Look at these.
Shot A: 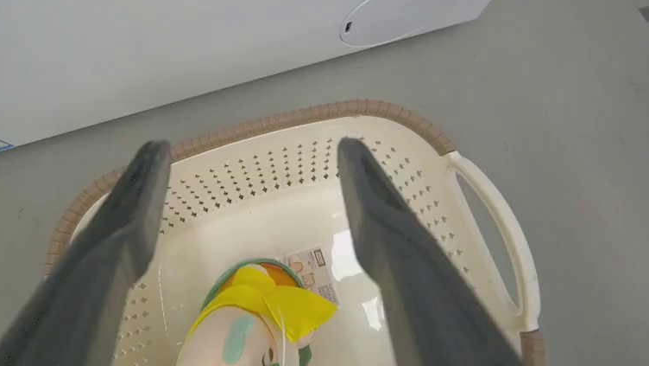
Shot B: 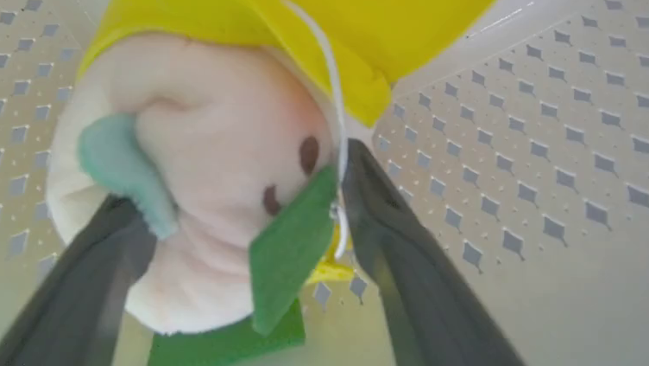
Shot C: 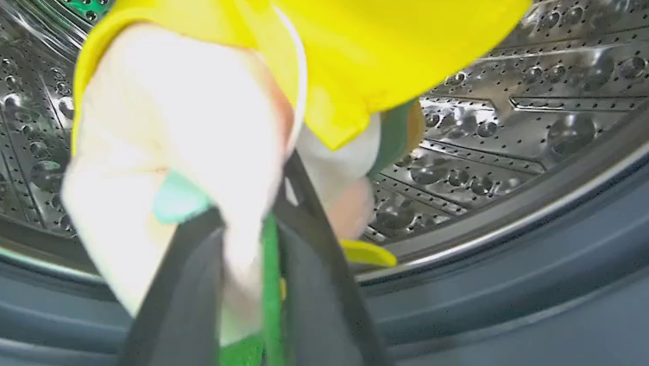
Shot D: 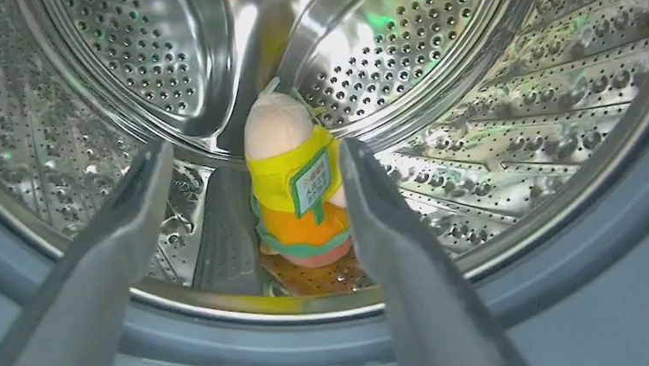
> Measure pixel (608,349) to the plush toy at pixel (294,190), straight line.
215 mm.
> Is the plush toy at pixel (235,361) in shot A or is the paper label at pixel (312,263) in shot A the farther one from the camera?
The paper label.
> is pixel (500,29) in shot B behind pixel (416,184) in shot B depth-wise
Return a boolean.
True
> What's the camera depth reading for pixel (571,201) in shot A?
469 mm.
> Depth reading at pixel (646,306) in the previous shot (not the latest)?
126 mm.
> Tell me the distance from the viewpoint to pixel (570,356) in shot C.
132 mm.
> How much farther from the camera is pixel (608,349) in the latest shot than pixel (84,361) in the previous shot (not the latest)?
30 mm.
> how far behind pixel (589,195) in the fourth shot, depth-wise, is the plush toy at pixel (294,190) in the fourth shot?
145 mm.
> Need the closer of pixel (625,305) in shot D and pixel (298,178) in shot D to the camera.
Pixel (625,305) in shot D.
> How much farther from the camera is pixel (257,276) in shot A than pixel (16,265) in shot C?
168 mm.
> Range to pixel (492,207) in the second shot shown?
154 mm.
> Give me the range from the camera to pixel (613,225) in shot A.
466 mm.
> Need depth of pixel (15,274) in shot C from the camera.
148 mm.
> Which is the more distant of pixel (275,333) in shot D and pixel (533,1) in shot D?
Pixel (533,1) in shot D.
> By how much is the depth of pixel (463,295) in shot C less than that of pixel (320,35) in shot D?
315 mm.
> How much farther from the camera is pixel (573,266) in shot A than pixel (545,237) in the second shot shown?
316 mm.
